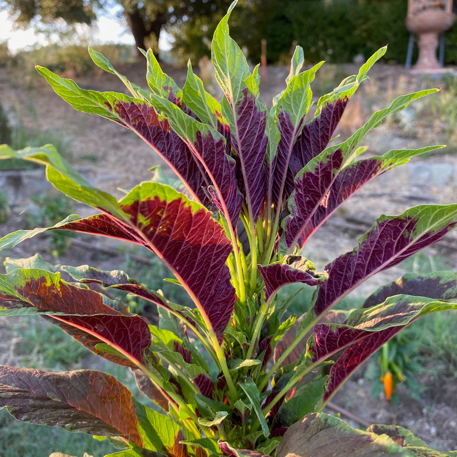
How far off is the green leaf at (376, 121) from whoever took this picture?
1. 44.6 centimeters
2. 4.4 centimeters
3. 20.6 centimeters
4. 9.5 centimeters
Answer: 1.
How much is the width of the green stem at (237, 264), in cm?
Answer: 0.5 centimeters
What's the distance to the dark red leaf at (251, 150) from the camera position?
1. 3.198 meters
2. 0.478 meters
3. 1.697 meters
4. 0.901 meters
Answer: 2.
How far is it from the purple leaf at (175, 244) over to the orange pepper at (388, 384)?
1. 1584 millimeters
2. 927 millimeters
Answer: 2.
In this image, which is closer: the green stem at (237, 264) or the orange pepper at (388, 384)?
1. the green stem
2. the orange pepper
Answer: 1.
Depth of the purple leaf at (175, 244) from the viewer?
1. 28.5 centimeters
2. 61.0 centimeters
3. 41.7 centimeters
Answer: 3.
